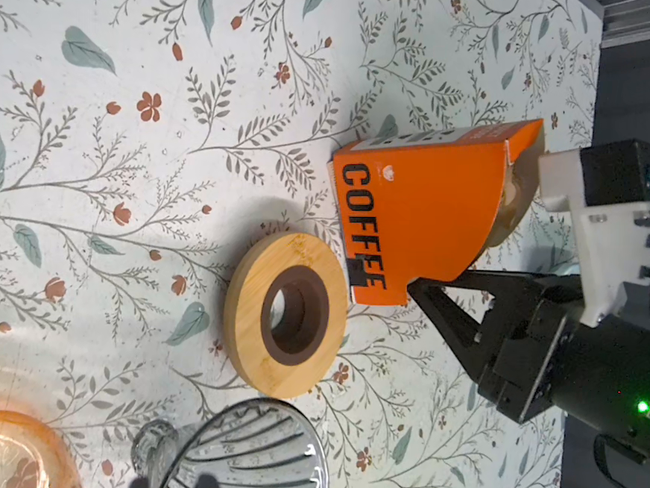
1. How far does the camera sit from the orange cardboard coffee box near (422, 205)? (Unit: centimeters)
~35.9 centimeters
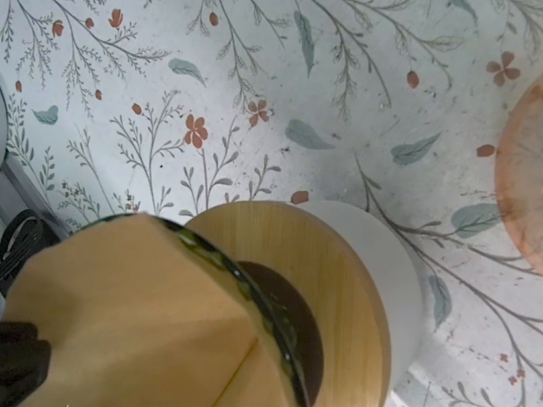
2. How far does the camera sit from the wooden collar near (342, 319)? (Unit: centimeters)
~14.3 centimeters
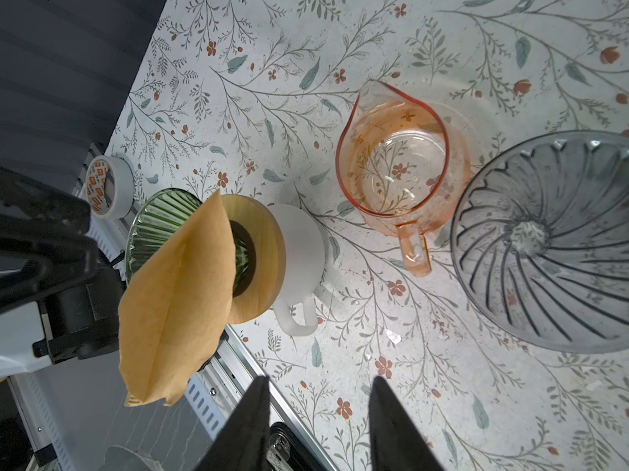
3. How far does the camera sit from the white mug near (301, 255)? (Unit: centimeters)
~26.7 centimeters
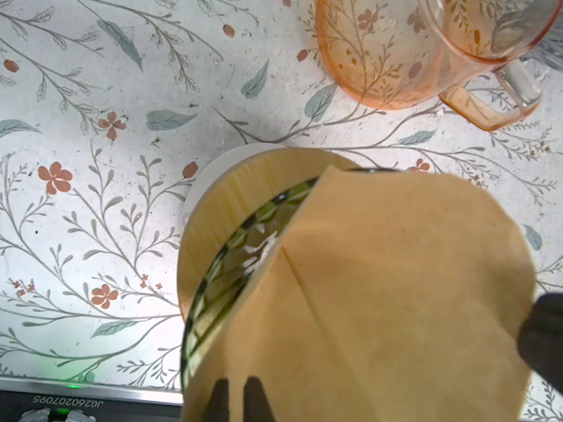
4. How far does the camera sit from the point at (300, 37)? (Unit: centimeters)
~22.8 centimeters
